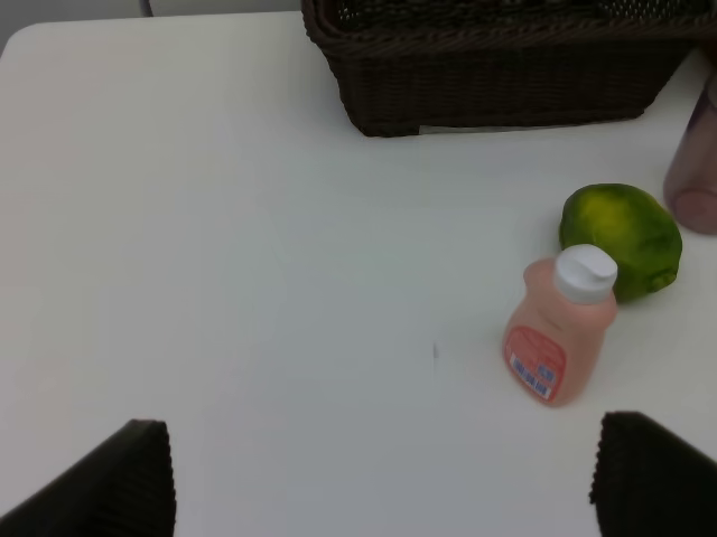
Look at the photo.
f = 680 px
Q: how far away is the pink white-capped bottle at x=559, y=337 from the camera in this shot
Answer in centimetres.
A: 34.5 centimetres
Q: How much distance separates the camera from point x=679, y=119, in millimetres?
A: 540 millimetres
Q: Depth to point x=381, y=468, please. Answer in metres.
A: 0.371 metres
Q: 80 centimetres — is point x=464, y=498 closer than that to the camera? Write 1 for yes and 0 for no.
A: 1
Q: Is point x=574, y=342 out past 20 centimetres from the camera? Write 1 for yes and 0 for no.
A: 1
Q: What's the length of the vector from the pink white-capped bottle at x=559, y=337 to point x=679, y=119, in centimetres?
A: 29.0 centimetres
